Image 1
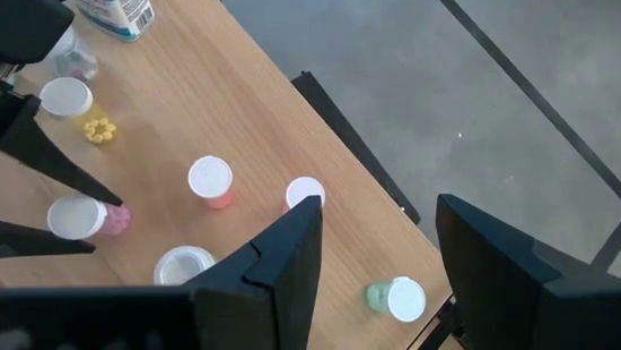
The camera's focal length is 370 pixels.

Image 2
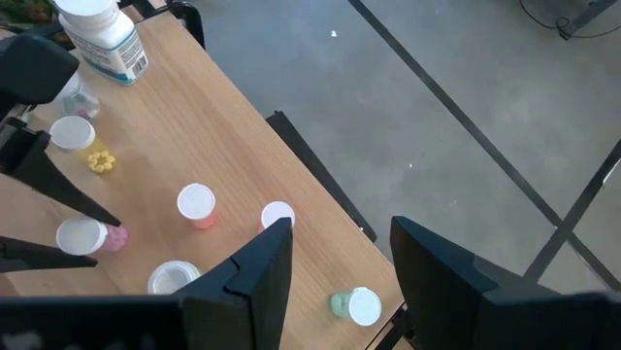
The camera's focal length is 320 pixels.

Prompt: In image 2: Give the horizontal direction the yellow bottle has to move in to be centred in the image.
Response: Right.

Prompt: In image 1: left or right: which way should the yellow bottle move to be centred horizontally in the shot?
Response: Right.

